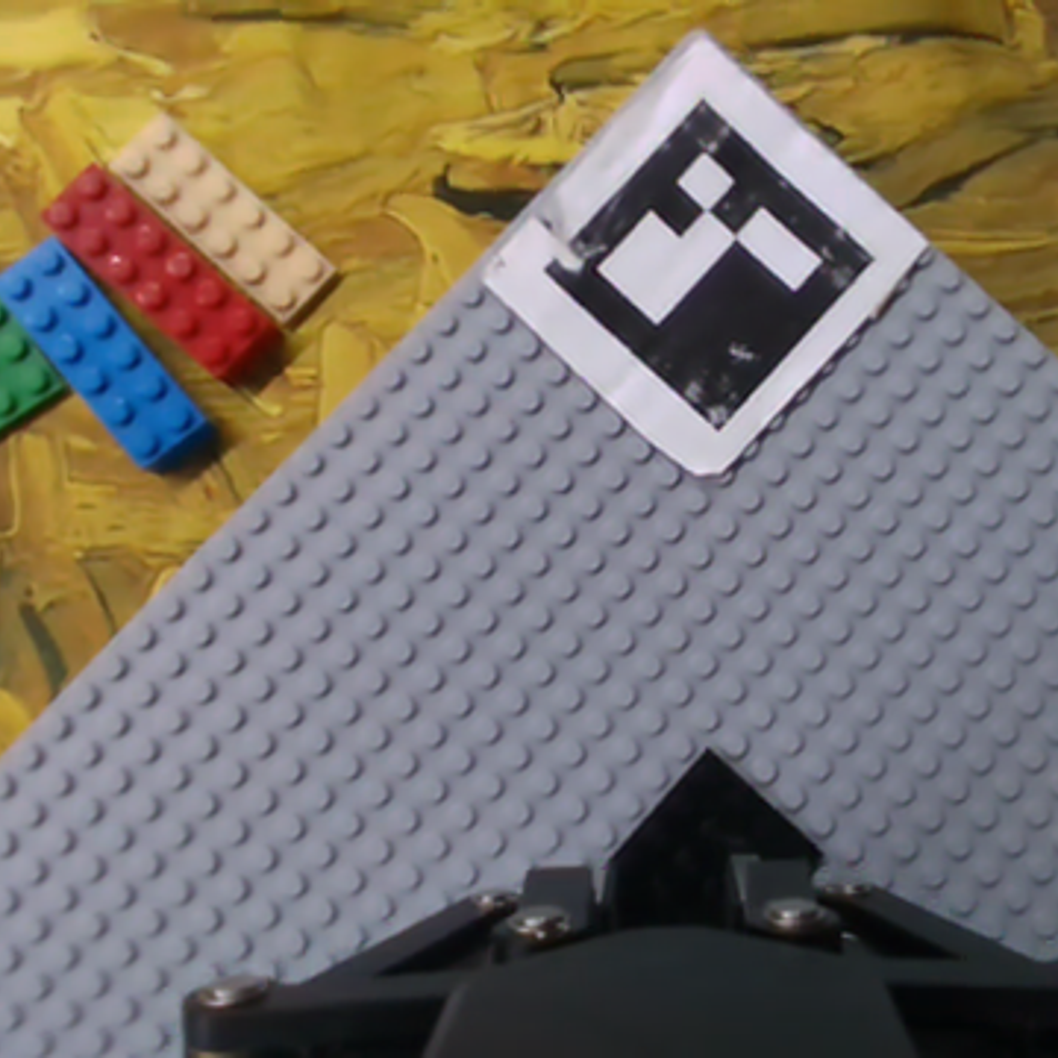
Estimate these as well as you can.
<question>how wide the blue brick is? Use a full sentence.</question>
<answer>The breadth of the blue brick is about 16 mm.</answer>
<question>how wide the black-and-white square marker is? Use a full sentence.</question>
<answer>The breadth of the black-and-white square marker is about 68 mm.</answer>
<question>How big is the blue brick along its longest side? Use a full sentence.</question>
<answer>A ruler laid along the blue brick would read about 50 mm.</answer>
